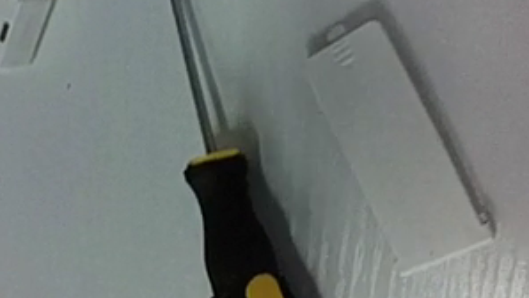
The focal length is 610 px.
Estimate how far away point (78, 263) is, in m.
0.21
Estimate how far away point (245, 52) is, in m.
0.17
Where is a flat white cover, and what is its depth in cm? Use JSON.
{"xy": [396, 142], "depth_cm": 14.8}
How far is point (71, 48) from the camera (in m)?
0.20
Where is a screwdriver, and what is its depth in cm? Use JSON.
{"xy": [240, 282], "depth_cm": 15.6}
